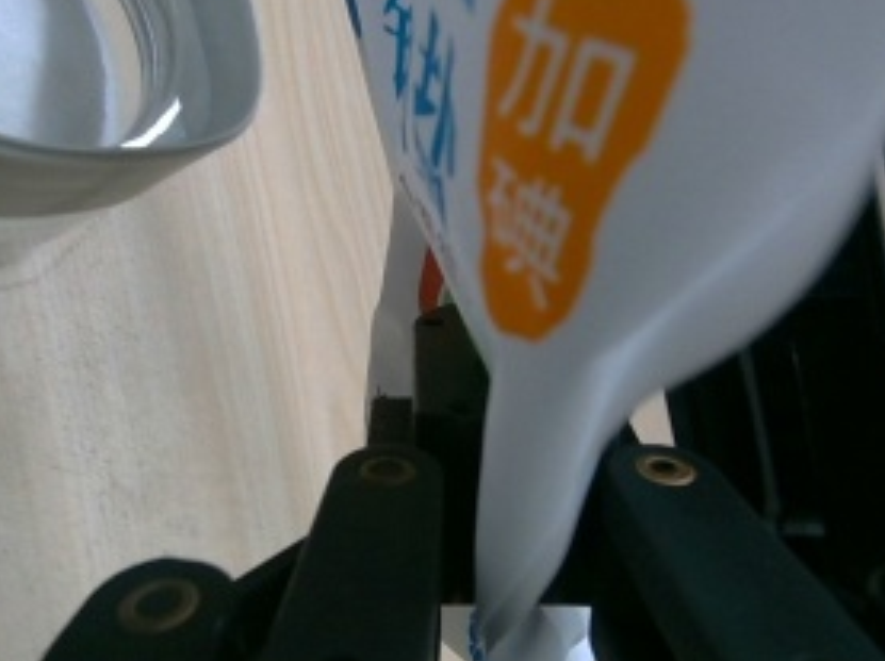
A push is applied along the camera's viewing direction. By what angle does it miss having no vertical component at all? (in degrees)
About 38°

